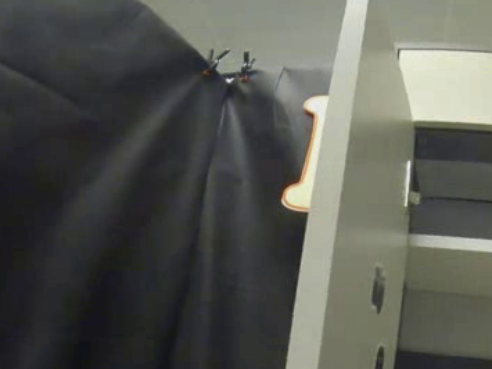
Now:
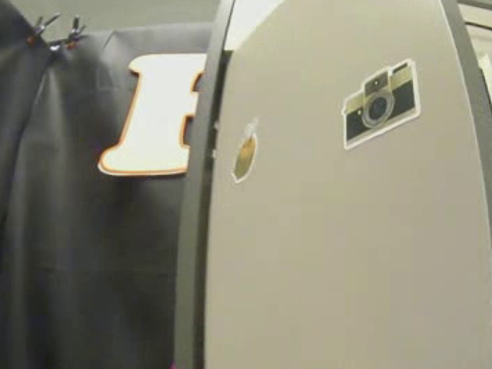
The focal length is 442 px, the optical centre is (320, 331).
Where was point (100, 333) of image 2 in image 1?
[275, 347]
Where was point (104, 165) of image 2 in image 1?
[286, 200]
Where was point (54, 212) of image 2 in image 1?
[239, 237]
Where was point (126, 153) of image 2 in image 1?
[303, 190]
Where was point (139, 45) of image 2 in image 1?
[309, 84]
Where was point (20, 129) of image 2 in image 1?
[207, 159]
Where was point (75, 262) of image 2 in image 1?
[258, 283]
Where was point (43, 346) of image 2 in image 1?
[222, 352]
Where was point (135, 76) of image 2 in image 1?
[310, 117]
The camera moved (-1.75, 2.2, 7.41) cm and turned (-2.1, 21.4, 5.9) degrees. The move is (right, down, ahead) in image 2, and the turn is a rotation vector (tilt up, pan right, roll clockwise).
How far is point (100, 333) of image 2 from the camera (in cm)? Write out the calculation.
Match in image 1: (275, 347)
Lens distortion: too large to triangulate
Depth by eye ≈ 60.0 cm
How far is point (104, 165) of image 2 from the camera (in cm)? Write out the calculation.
Match in image 1: (286, 200)
Lens distortion: too large to triangulate
Depth by eye ≈ 57.9 cm
